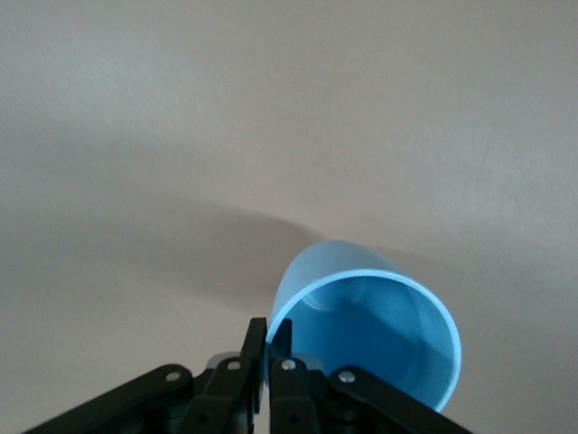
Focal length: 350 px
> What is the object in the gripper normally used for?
Holding drinks
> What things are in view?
A blue cup, a black gripper and a plain grey surface
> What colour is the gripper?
The gripper is black.
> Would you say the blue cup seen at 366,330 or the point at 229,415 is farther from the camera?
the blue cup seen at 366,330
